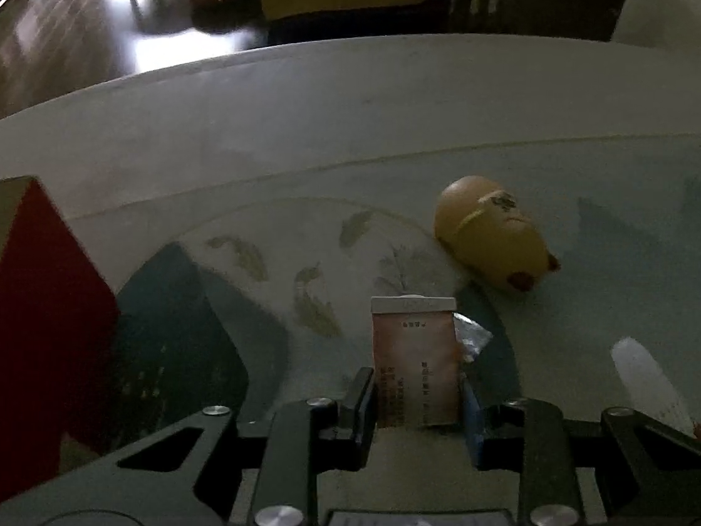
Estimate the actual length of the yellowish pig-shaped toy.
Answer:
approximately 7.6 centimeters
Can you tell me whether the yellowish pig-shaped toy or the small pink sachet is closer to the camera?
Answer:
the small pink sachet
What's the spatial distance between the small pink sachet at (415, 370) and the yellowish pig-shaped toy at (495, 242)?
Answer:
approximately 12.0 centimeters
